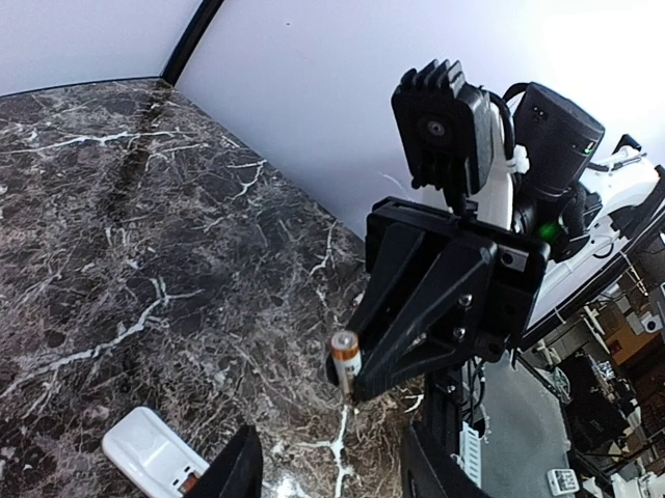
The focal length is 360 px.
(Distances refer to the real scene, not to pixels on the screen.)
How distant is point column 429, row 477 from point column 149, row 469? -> ~0.205 m
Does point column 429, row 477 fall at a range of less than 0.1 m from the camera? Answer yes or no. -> Yes
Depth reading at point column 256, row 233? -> ~0.472 m
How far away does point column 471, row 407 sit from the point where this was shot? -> ~0.499 m
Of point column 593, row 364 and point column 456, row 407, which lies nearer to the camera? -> Point column 456, row 407
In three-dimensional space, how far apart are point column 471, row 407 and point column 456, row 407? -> ~0.043 m
